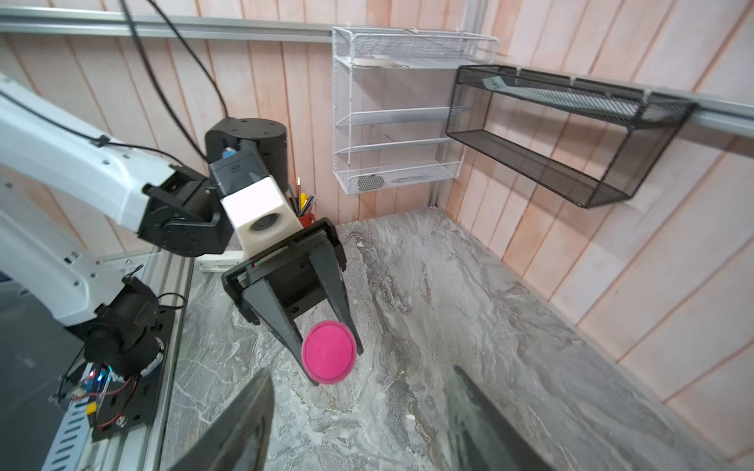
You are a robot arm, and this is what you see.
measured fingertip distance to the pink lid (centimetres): 6.8
